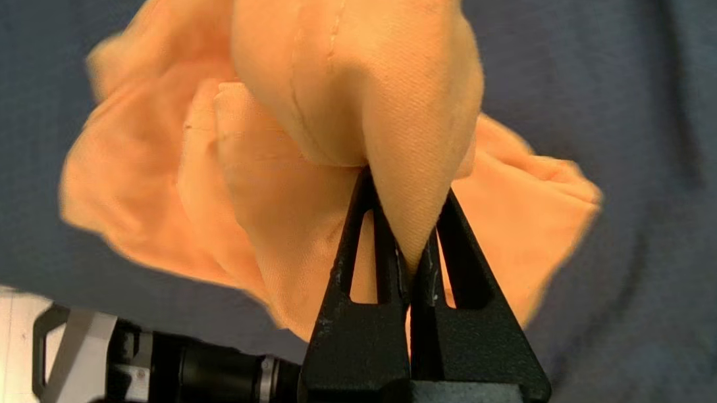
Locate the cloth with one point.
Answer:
[362,83]

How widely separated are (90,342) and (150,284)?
0.540m

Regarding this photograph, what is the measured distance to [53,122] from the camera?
0.241m

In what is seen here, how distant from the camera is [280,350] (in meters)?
0.281

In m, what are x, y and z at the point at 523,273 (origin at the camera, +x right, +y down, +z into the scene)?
(0.083, 0.036, 0.215)

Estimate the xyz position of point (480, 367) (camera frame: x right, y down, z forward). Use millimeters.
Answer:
(22, 29, 76)

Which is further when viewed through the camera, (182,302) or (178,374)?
(178,374)

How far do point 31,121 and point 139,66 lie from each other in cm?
9.2

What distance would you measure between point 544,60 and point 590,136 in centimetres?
4.9

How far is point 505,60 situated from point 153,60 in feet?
0.598

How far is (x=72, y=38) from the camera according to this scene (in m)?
0.231

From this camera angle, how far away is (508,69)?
232mm

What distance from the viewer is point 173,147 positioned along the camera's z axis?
213mm

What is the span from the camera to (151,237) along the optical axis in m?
0.223

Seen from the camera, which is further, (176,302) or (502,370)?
(176,302)

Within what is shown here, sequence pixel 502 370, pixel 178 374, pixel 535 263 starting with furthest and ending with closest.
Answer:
pixel 178 374 → pixel 535 263 → pixel 502 370

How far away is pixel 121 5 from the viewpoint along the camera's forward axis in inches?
8.90

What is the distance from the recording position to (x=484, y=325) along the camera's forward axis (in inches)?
3.21
